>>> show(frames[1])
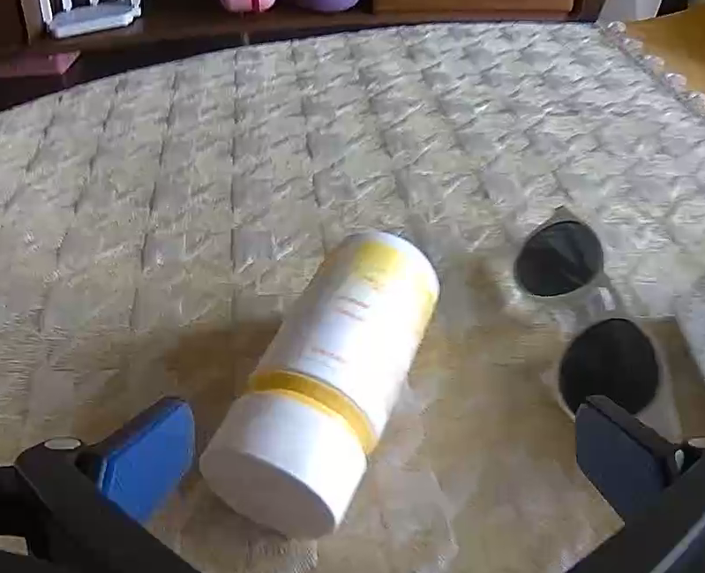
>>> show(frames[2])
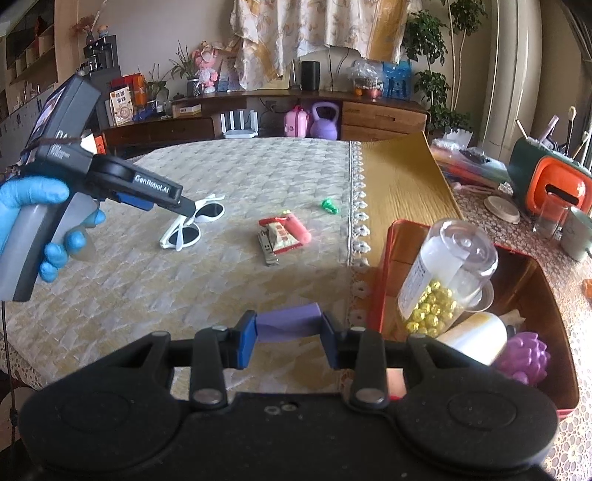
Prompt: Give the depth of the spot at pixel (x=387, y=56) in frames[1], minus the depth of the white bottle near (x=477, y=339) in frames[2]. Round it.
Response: 31 cm

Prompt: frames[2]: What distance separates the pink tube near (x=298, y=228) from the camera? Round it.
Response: approx. 33 cm

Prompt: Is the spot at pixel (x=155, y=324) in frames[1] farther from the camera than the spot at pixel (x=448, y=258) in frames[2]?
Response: yes

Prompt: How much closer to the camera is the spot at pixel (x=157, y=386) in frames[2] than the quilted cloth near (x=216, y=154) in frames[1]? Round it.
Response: 32 cm

